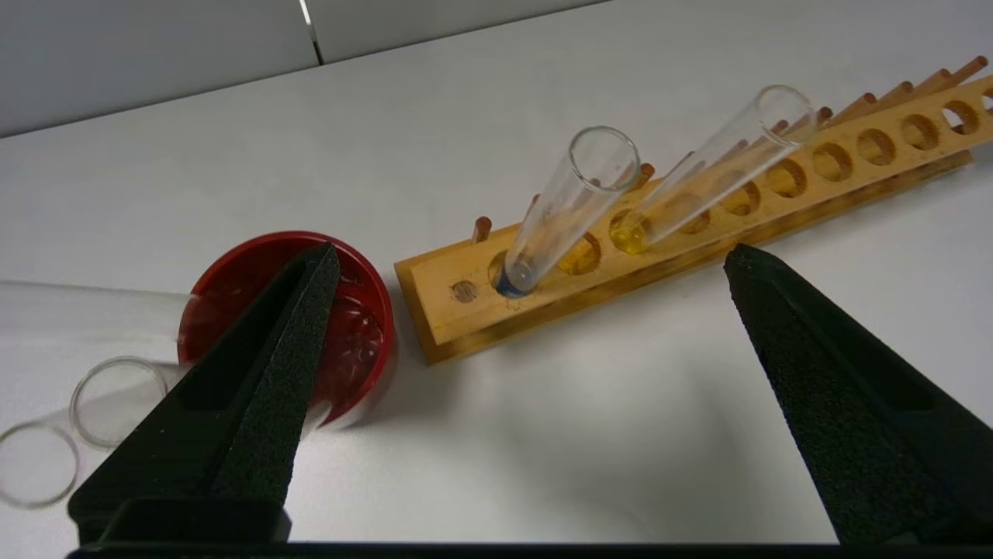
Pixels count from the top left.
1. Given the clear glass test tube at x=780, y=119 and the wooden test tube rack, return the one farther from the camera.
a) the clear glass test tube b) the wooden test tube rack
b)
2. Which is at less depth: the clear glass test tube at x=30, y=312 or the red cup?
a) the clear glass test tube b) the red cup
b)
